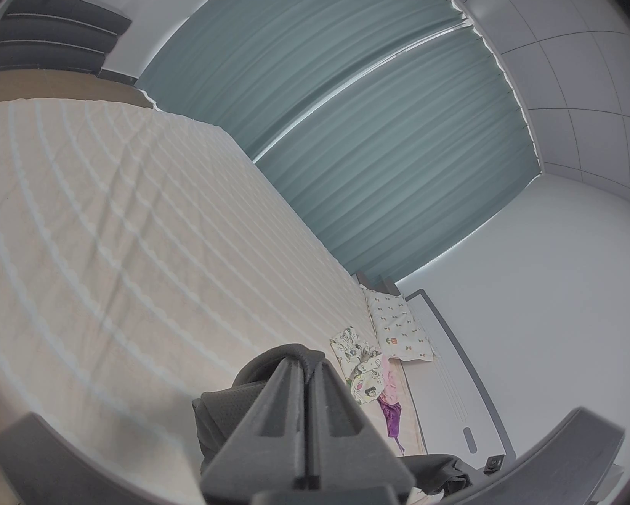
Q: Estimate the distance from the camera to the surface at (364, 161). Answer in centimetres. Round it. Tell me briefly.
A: Maybe 154 cm.
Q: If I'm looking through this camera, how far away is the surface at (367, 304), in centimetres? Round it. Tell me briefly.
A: Maybe 149 cm.
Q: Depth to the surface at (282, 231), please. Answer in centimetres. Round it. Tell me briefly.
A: Roughly 95 cm.
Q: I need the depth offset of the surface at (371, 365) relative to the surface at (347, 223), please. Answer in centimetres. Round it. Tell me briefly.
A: Looks like -112 cm.
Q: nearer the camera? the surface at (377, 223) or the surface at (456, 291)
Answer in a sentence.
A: The surface at (456, 291) is nearer.
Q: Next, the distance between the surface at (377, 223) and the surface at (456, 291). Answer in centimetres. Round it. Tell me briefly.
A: Around 90 cm, point to point.
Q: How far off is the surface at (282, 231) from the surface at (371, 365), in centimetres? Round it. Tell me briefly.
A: Just about 70 cm.
